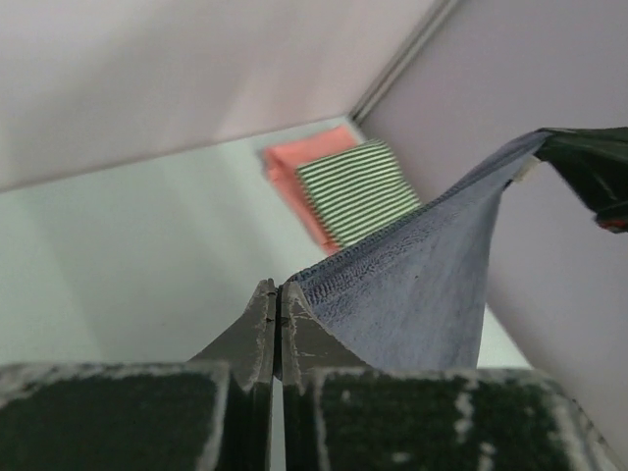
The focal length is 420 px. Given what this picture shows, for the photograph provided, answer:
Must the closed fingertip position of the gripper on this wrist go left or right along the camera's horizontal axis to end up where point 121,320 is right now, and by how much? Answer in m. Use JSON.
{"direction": "left", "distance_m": 0.228}

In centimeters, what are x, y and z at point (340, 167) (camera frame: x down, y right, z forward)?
(-12.0, 4.6, 74.9)

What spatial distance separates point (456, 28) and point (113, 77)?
60.2 centimetres

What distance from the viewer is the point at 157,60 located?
19.06 inches

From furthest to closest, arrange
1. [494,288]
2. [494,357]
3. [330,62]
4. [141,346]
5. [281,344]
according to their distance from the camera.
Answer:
[494,288]
[494,357]
[330,62]
[141,346]
[281,344]

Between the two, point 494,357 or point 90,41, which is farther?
point 494,357

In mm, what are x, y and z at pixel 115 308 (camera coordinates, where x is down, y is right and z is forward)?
(92, -250, 512)

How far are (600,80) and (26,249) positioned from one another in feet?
2.750

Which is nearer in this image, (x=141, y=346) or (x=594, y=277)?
(x=141, y=346)

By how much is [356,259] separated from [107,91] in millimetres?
434

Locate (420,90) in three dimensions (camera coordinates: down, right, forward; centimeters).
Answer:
(-28.9, 21.0, 85.6)

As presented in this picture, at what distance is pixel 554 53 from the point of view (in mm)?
686

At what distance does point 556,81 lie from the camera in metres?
0.697

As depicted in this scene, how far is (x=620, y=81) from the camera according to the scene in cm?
64.5

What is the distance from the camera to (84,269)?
516 mm

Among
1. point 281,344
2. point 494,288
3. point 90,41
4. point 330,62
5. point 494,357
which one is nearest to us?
point 281,344

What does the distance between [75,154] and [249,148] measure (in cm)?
30.2

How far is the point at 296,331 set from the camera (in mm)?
96

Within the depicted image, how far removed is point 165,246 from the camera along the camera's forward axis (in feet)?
1.920

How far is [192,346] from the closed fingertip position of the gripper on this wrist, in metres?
0.434

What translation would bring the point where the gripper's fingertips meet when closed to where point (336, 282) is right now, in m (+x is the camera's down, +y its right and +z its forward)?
(-0.001, 0.021, 0.019)

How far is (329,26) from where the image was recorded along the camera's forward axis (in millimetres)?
632

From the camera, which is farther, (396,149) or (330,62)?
(396,149)

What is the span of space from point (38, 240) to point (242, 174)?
0.331 m

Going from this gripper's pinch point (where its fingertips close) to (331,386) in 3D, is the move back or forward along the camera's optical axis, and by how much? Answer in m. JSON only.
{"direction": "back", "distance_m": 0.115}

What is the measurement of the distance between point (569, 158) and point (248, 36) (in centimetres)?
40.3

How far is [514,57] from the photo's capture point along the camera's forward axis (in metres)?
0.726
